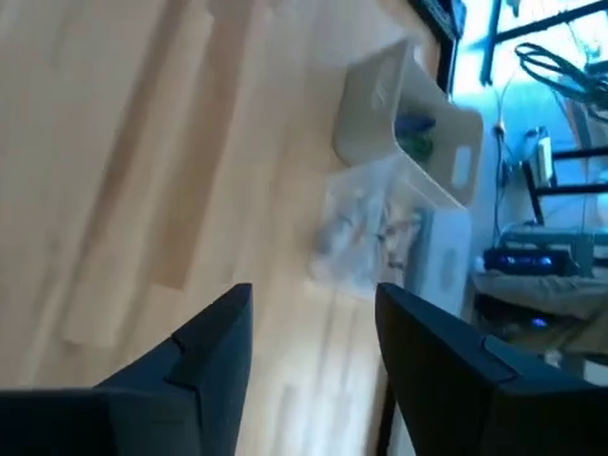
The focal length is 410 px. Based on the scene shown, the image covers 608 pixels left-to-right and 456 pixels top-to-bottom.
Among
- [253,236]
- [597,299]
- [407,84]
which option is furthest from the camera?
[597,299]

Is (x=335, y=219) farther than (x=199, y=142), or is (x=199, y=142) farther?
(x=335, y=219)

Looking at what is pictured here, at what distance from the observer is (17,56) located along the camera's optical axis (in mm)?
239

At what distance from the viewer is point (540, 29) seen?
2.941m

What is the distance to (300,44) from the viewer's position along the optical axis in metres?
0.419

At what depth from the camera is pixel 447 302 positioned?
50.3 centimetres

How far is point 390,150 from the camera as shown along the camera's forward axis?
404mm

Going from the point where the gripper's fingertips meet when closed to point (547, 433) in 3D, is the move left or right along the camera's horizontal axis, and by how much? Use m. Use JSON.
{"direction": "right", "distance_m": 0.024}

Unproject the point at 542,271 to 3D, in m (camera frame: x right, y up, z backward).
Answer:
(1.458, -0.268, -2.584)

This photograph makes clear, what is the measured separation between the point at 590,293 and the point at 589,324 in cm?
18.7

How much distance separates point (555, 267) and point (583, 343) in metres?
0.454

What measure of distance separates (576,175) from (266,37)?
12.357 feet

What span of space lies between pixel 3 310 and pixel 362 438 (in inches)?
16.09

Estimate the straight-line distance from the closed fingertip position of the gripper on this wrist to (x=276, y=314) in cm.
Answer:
29.1

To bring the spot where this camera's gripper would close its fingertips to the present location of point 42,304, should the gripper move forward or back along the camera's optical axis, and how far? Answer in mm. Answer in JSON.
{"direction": "forward", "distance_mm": 138}

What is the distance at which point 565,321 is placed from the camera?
240.0cm

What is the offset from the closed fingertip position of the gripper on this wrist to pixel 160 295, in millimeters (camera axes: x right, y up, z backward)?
(-114, -33, -196)

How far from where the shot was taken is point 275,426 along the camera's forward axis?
38.8 cm

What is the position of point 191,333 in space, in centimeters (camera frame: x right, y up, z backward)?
(-2.1, -1.9, -7.4)

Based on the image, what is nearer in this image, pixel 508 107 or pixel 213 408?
pixel 213 408

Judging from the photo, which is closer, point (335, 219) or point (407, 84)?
point (335, 219)

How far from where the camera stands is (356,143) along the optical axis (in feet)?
1.422

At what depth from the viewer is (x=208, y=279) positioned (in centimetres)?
33.6

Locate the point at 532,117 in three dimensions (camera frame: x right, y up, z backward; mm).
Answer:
(1897, 924, -3508)

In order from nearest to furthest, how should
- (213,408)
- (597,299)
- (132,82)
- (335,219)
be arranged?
1. (213,408)
2. (132,82)
3. (335,219)
4. (597,299)

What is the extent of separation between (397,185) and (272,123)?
16.7cm

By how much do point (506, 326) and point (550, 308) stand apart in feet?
1.062
